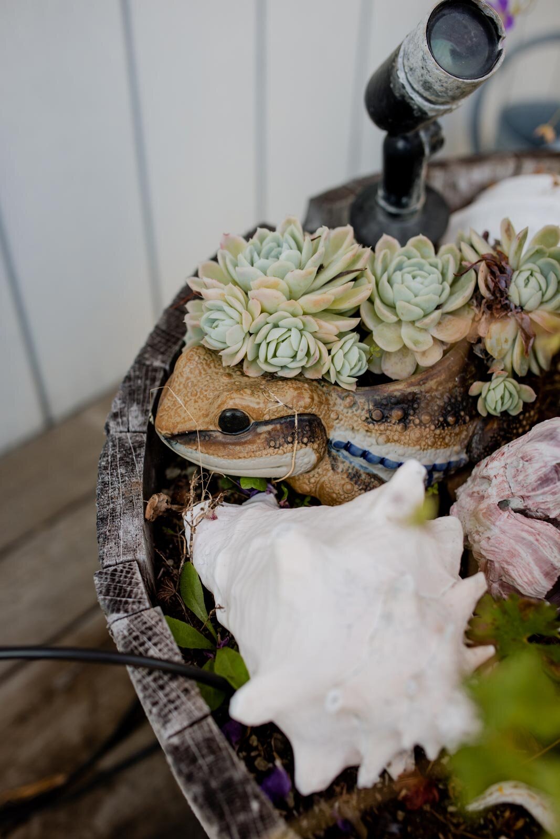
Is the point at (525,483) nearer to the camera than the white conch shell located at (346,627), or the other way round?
the white conch shell located at (346,627)
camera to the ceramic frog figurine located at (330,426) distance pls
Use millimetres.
509 mm
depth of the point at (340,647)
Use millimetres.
401 mm
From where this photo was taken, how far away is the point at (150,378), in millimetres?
542 mm
